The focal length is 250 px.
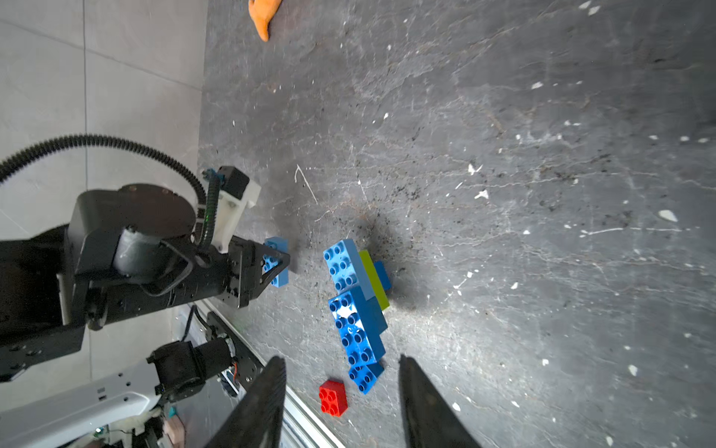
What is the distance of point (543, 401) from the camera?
0.708ft

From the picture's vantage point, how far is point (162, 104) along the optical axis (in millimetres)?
600

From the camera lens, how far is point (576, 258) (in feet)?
0.652

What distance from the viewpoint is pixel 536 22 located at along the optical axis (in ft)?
0.675

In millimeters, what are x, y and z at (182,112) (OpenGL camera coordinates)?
(-405, 262, -627)

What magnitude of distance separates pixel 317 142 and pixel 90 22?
1.804 feet

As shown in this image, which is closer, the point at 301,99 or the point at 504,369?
the point at 504,369

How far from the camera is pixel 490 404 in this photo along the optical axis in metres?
0.241

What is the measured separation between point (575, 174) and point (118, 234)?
0.347m

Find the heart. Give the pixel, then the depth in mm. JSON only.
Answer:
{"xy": [360, 322], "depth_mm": 233}

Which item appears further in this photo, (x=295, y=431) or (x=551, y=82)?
(x=295, y=431)

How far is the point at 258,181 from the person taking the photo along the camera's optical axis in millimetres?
442

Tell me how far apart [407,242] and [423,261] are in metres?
0.026

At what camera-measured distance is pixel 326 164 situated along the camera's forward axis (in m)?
0.347

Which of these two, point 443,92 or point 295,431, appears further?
point 295,431

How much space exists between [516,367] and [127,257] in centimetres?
33.2

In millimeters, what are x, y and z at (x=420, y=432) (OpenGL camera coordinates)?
(21, -54, -70)

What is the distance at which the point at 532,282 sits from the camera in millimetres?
216
